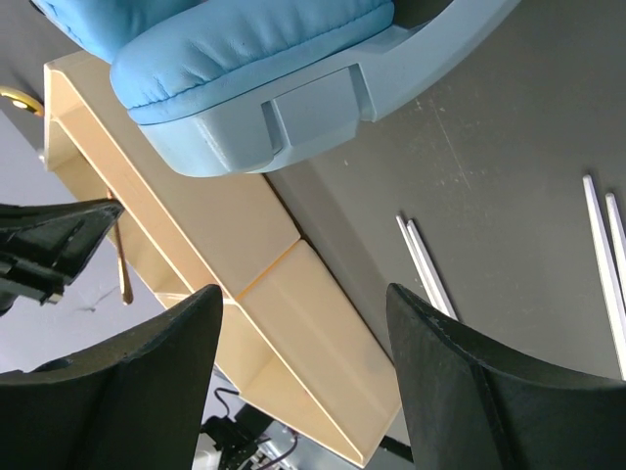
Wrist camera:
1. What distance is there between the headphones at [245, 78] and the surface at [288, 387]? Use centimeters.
38.3 centimeters
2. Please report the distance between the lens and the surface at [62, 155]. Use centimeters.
34.6 centimeters
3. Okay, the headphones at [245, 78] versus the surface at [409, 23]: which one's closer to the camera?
The headphones at [245, 78]
